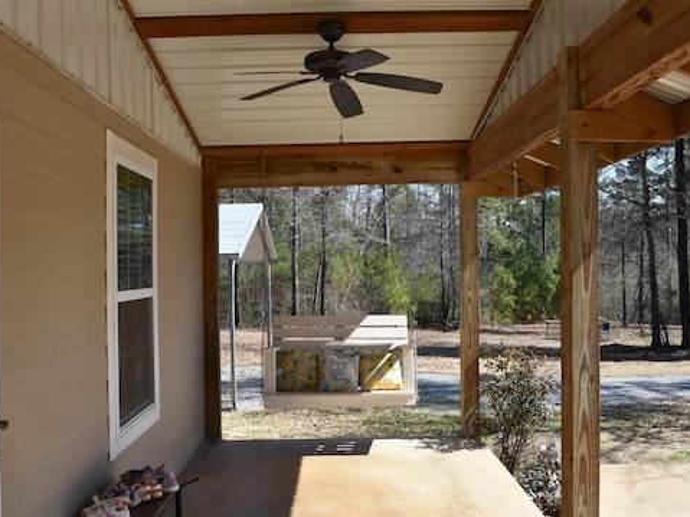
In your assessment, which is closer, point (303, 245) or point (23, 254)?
point (23, 254)

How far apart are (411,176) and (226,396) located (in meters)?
5.58

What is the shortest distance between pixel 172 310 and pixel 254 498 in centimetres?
135

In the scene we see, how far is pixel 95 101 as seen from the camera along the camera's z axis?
3051 mm

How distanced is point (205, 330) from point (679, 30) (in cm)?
427

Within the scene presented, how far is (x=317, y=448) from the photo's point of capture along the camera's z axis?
539cm

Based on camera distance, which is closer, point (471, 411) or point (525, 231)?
point (471, 411)

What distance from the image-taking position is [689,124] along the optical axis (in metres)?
3.25

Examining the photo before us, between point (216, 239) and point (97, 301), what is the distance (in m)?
2.55

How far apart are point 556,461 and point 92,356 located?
3.64m

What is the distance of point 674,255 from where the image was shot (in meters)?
16.0

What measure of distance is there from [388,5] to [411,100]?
125cm

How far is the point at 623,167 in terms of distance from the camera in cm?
1483

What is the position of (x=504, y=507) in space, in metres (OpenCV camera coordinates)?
(0.96, 1.50, 3.97)

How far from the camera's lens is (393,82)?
3.43 meters

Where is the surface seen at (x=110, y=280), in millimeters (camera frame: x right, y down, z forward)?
(-1149, 106, 3197)

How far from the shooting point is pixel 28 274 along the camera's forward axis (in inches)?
91.1

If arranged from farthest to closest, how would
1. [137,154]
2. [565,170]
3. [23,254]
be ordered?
[137,154] > [565,170] > [23,254]

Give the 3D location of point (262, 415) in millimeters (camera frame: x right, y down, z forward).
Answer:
(-1086, 2076, 8667)

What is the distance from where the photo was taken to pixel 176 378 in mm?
4549

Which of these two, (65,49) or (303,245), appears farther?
(303,245)

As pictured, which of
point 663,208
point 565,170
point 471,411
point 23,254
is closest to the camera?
point 23,254

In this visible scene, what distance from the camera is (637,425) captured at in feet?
26.3
